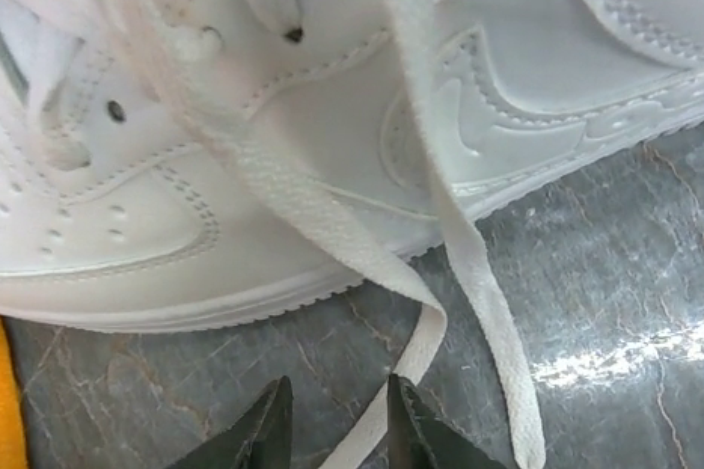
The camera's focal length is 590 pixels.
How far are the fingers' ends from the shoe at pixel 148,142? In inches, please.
Something like 3.0 inches.
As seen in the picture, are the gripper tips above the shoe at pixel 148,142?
No.
